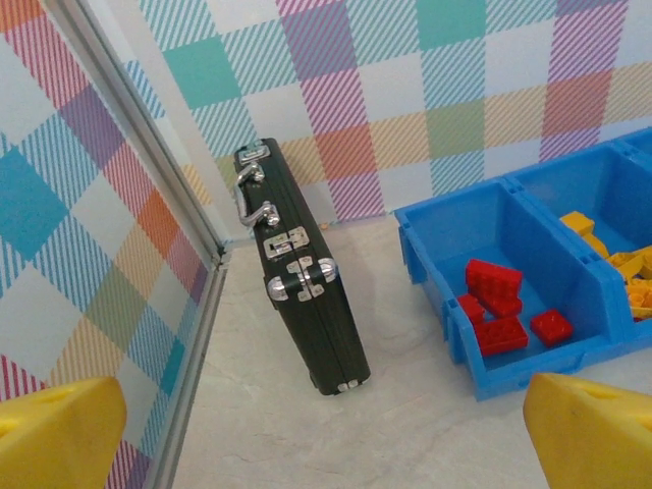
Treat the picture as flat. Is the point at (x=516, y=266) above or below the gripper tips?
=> above
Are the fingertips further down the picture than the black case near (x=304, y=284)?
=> yes
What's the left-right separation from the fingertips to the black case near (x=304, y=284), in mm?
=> 14 millimetres to the left
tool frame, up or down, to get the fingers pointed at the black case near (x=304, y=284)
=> down
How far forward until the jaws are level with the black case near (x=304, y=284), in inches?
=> 9.0 inches
